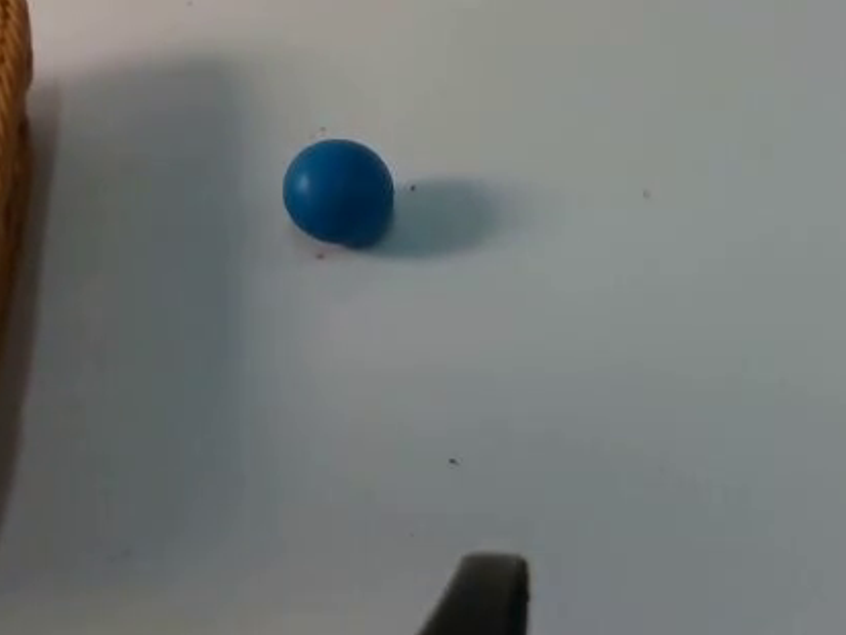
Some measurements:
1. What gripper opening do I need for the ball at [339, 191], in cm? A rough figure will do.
4cm
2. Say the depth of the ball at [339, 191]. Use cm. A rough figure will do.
48cm
